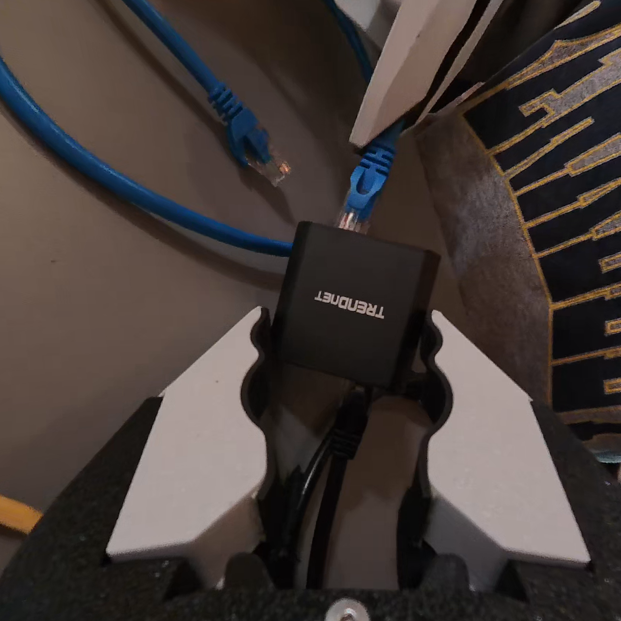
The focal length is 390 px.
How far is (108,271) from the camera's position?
12.5 cm

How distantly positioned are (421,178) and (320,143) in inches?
4.30

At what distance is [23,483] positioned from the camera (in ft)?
0.315

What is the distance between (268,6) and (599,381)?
12.07 inches

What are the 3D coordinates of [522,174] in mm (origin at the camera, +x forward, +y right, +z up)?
(285, 157, 97)

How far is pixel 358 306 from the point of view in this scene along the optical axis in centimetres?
13.4

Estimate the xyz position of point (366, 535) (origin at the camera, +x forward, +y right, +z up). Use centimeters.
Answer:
(16.2, 2.6, -10.1)

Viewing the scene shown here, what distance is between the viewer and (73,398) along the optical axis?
108 millimetres

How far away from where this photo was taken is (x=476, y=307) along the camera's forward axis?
297 mm

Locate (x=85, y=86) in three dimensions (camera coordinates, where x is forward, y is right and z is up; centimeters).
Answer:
(13.9, -6.9, 6.8)

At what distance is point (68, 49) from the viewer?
0.455 ft

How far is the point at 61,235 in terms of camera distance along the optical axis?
120 millimetres

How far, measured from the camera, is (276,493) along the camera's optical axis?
137 mm

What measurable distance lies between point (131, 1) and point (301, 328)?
12.2 cm

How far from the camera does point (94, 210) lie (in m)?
0.128
